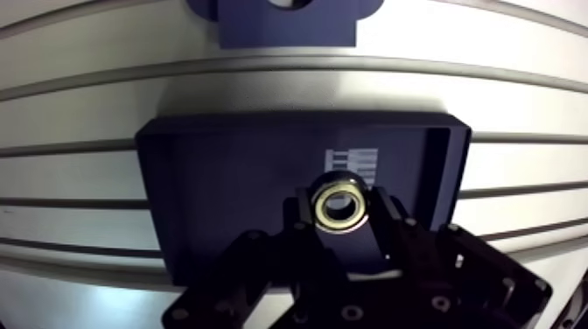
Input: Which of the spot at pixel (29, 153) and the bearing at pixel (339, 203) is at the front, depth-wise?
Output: the bearing at pixel (339, 203)
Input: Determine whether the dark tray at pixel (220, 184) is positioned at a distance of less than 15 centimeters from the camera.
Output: no
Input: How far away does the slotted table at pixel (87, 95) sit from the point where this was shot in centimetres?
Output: around 20.5 centimeters
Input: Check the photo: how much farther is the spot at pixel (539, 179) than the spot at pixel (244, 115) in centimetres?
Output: around 3.3 centimeters
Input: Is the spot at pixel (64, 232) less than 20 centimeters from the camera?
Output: no
